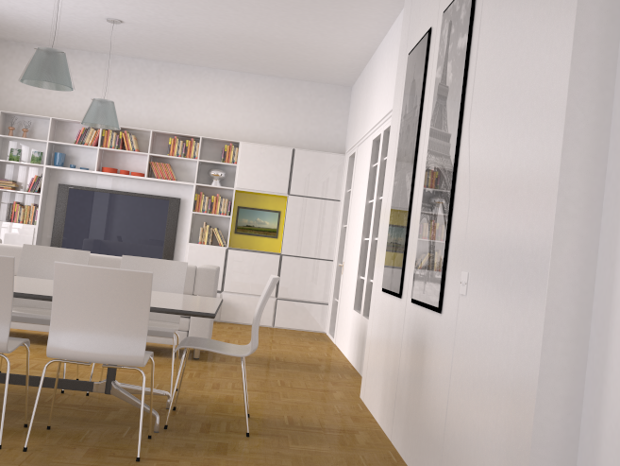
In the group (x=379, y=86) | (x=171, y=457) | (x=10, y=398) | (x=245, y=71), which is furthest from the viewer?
(x=245, y=71)

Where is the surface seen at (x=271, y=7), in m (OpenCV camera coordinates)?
(-0.39, -2.28, 8.42)

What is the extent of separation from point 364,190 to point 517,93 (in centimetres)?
584

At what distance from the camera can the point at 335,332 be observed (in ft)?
34.1

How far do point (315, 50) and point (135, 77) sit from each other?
307 cm

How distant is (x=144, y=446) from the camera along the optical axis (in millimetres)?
4449

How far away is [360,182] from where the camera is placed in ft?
31.9

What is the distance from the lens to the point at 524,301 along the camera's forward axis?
3.01 m

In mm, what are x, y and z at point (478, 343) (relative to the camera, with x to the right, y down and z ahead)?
(714, 466, 3523)

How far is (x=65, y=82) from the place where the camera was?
7096 millimetres

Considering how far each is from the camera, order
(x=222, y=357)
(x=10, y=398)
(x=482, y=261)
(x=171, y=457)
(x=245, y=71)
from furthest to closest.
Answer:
(x=245, y=71)
(x=222, y=357)
(x=10, y=398)
(x=171, y=457)
(x=482, y=261)

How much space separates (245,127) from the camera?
11.9 metres

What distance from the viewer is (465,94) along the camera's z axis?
427 cm

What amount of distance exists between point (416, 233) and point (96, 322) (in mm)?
2023

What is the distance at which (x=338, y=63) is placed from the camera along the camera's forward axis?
10.6 meters

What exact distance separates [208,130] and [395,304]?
6.85 metres

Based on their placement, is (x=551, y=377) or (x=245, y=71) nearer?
(x=551, y=377)

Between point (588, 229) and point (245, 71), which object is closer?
point (588, 229)

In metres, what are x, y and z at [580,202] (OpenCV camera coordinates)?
(0.92, -0.10, 2.80)

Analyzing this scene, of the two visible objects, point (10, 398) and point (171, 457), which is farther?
point (10, 398)

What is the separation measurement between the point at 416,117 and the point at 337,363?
12.2 ft

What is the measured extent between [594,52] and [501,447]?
1.45 m

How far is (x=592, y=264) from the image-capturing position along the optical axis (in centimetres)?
280
